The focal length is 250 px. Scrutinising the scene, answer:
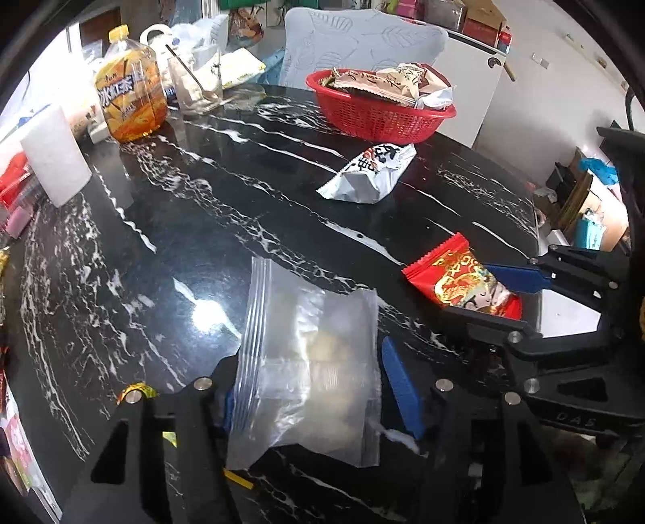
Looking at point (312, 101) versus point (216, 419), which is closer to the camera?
point (216, 419)

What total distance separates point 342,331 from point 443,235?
4.59 inches

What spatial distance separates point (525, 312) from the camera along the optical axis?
142 mm

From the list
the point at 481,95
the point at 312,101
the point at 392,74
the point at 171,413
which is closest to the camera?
the point at 171,413

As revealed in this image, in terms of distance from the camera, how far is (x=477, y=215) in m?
0.193

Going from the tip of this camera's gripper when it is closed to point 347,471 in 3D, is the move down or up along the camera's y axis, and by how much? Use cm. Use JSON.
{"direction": "down", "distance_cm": 6.1}

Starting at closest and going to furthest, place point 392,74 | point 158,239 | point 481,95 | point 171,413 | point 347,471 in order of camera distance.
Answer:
point 171,413 → point 347,471 → point 158,239 → point 392,74 → point 481,95

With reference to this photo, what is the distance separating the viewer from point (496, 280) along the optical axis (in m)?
0.124

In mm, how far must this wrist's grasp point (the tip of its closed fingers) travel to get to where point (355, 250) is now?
62

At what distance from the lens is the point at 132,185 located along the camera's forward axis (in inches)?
7.66

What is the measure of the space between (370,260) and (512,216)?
186 millimetres

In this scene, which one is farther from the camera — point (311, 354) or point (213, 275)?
point (213, 275)

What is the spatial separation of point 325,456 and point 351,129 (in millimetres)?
275

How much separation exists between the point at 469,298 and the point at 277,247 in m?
0.122

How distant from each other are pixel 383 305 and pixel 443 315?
0.116ft

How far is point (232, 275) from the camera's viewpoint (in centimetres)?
14.6

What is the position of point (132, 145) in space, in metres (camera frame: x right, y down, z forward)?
(-0.279, -0.187, 0.248)

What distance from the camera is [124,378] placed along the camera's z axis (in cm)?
10.3

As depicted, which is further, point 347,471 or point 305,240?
point 305,240

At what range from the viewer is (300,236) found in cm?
16.5

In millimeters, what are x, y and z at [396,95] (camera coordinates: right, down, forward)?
(64, -150, 163)

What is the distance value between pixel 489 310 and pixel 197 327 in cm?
16.9

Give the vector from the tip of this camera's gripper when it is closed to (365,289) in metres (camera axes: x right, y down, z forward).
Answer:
(0.026, -0.025, 0.015)

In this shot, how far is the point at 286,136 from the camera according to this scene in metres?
0.242

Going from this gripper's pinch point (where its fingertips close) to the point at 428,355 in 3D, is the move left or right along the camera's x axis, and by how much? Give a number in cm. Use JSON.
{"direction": "right", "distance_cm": 6.0}

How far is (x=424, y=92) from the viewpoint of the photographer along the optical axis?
0.726ft

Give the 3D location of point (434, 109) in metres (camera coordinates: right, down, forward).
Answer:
(0.113, -0.164, 0.190)
